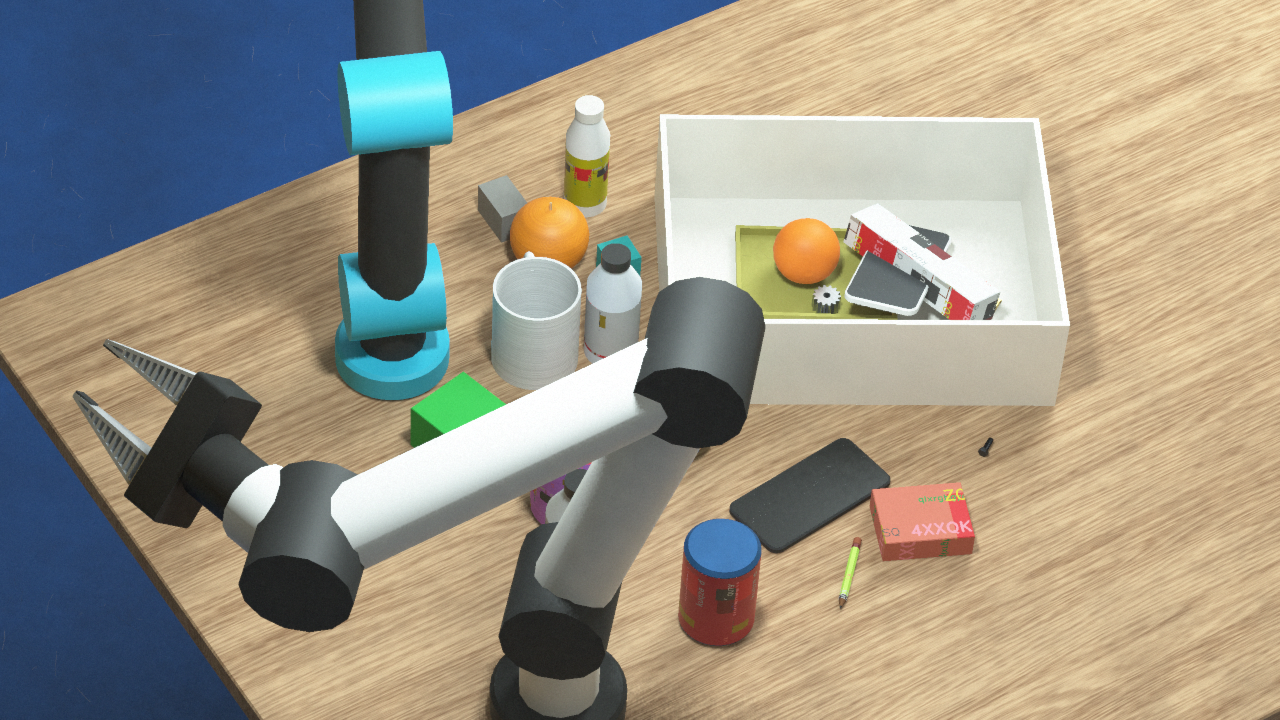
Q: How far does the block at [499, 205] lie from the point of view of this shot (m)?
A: 3.98
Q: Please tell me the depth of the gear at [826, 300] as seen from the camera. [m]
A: 3.93
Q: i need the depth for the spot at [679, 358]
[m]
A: 3.14
